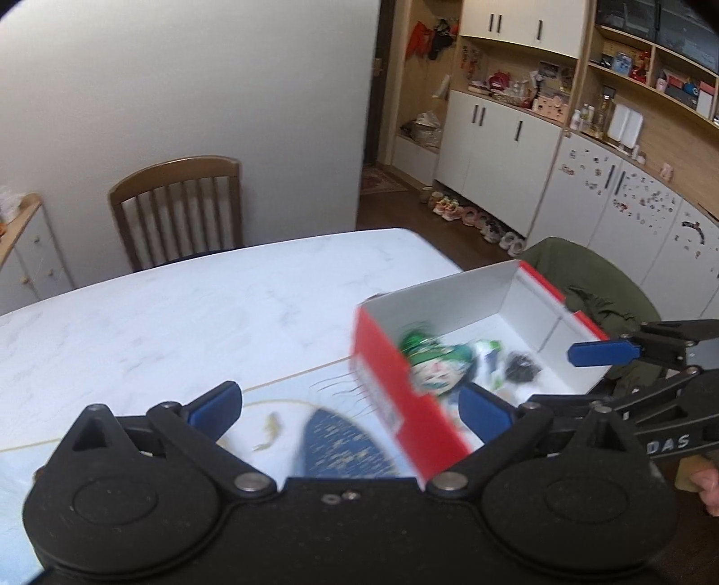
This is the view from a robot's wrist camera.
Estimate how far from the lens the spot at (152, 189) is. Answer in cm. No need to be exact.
About 88 cm.
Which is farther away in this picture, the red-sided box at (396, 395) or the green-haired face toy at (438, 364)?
The green-haired face toy.
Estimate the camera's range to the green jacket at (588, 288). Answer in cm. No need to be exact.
About 69 cm.
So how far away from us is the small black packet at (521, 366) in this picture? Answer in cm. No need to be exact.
About 40 cm.
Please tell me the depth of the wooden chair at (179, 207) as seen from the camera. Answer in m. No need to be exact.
About 1.01 m.
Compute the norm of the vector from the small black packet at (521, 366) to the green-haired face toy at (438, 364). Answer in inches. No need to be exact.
About 5 in.
